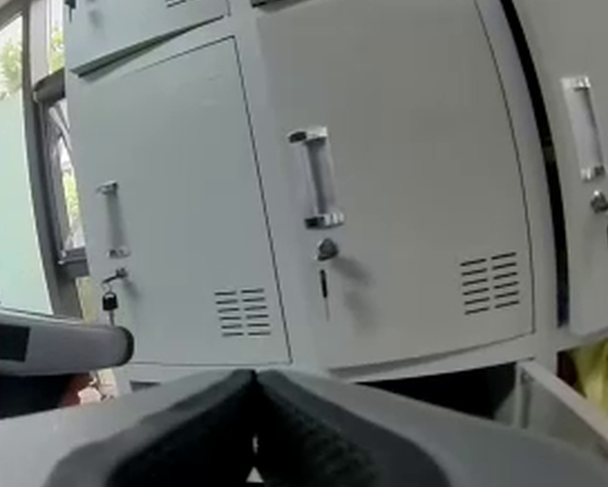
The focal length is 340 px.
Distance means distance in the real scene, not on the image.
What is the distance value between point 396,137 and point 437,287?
6.65 inches

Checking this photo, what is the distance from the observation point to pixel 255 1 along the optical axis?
0.351 m

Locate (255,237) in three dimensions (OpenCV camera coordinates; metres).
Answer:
(-0.057, -0.006, 0.403)

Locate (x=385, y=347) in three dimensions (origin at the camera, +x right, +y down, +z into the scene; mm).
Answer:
(94, 119, 385)

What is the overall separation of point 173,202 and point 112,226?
0.108 metres

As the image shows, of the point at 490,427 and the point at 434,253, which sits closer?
the point at 490,427

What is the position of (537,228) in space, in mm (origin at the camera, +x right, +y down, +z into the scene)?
(264, -11, 353)

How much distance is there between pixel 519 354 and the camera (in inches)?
14.79

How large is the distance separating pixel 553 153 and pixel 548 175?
0.027 metres

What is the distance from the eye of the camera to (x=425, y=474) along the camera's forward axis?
0.059m

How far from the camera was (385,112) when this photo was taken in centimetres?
35.0

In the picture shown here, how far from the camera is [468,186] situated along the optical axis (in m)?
0.354

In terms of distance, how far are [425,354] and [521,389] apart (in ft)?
0.460

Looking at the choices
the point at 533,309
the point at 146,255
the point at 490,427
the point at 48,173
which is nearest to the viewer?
the point at 490,427

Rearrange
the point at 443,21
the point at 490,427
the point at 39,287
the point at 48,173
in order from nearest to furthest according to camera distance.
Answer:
1. the point at 490,427
2. the point at 443,21
3. the point at 48,173
4. the point at 39,287

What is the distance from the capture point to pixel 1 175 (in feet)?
4.509

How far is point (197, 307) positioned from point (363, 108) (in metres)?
0.319

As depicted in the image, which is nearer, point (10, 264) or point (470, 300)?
point (470, 300)

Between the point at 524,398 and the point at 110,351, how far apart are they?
17.96 inches

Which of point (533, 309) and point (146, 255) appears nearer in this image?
point (533, 309)

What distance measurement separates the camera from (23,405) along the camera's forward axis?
0.136 m

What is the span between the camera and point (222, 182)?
15.71 inches

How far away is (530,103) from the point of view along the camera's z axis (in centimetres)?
33.4
